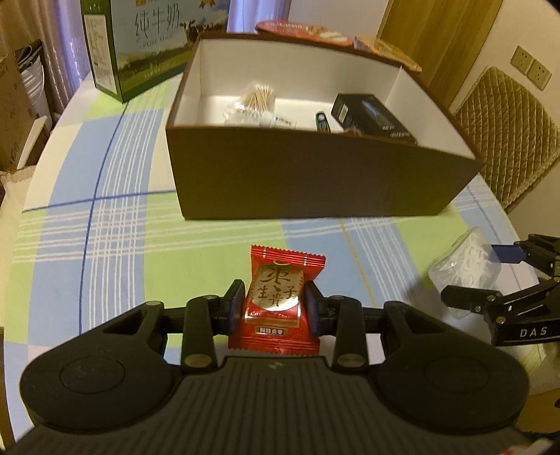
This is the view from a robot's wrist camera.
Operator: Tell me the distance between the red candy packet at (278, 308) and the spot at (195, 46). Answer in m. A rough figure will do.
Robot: approximately 0.34 m
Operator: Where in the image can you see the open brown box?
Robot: (315, 175)
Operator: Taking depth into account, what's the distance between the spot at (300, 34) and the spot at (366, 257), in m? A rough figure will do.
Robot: approximately 0.43 m
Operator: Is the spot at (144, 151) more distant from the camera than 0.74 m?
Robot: no
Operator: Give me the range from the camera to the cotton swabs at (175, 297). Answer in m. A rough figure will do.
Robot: not visible
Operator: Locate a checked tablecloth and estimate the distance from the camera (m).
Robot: (115, 217), 0.25 m
